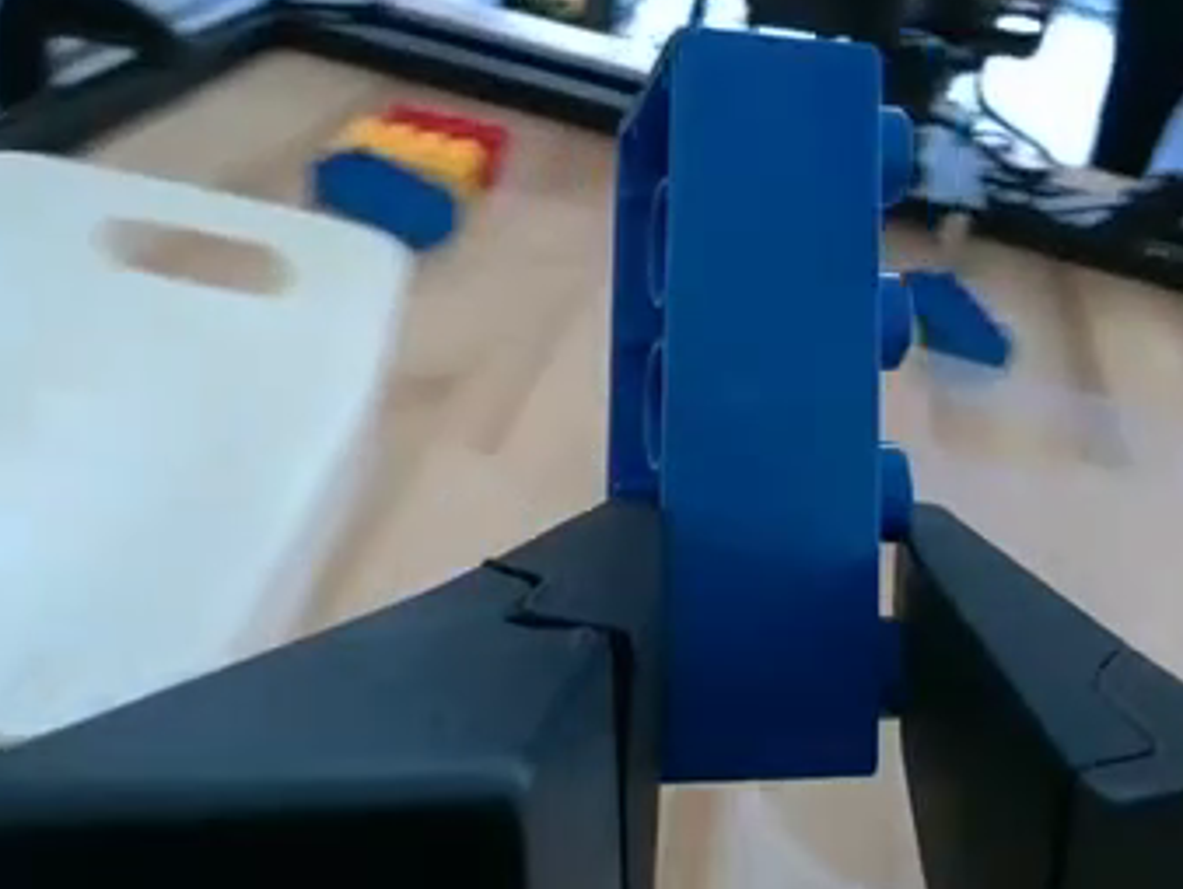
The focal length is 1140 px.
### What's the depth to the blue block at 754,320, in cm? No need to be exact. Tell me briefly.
The distance from the camera to the blue block at 754,320 is 10 cm.

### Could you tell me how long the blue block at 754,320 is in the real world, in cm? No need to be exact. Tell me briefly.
The longest side of the blue block at 754,320 is approximately 7 cm.

